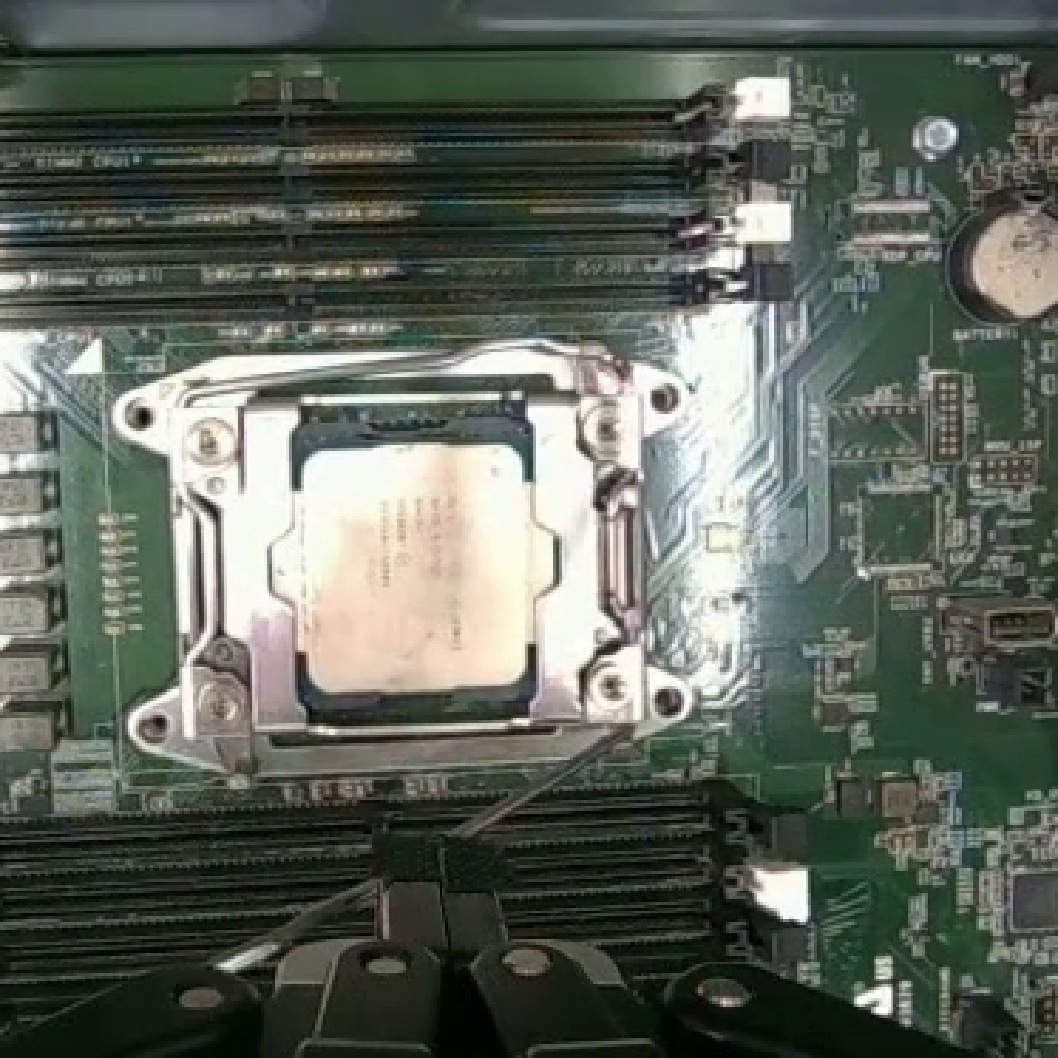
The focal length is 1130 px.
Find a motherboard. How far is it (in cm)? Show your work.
Pixel: (52, 497)
Endpoints: (299, 58), (314, 900)
Size in pixels = sqrt((314 - 299)^2 + (900 - 58)^2) = 842 px
Actual size ≈ 15.2 cm
Distance = focal length * actual size / size in pixels = 1130 * 15.2 / 842 = 20.4 cm
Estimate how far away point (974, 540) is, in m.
0.213
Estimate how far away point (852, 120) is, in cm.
20.7
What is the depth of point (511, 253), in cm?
20.1
